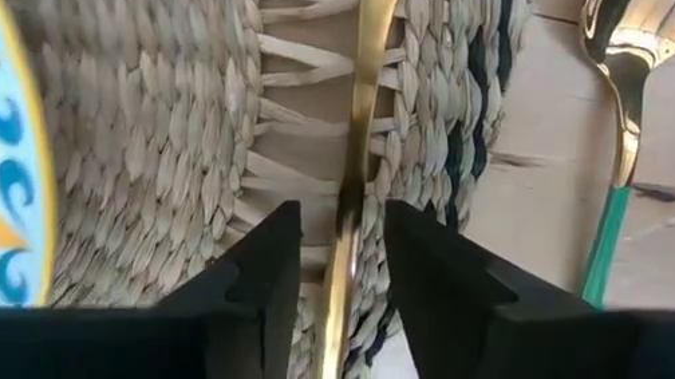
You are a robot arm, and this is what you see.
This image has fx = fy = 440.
In the gripper's own frame, where vertically is the spoon at <652, 8> compared with the gripper's line of pointing?
=> up 0.049 metres
Which direction and how far sideways to align the fingertips with the spoon at <652, 8>?
=> right 0.076 metres
How far forward along the approach axis does the spoon at <652, 8> sit relative to the gripper's fingertips?
=> 0.014 metres
